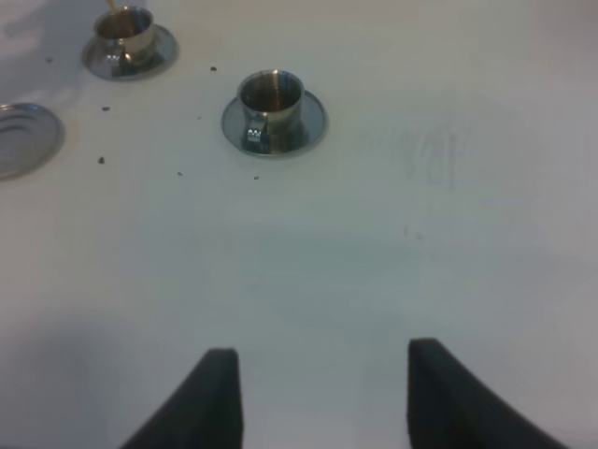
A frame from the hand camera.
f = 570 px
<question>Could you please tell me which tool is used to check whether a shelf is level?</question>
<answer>A spirit level</answer>
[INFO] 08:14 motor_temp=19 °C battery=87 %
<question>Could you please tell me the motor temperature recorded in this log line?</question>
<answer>19 °C</answer>
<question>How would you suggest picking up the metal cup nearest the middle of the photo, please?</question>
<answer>Grip its sides or handle gently, keeping it upright.</answer>
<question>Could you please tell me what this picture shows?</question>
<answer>It shows metal cups and saucers on a pale surface, with two dark gripper fingers at the bottom edge.</answer>
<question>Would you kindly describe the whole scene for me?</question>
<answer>Shiny metal dishes sit towards the upper left of a pale, smooth surface that is marked with a few small dark specks. The rest of the surface is mostly bare, and two blurry dark gripper fingers reach in from below.</answer>
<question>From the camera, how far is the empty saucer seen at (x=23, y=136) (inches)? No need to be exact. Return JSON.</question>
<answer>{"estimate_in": 21}</answer>
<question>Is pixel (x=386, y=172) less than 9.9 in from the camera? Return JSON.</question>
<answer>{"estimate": false}</answer>
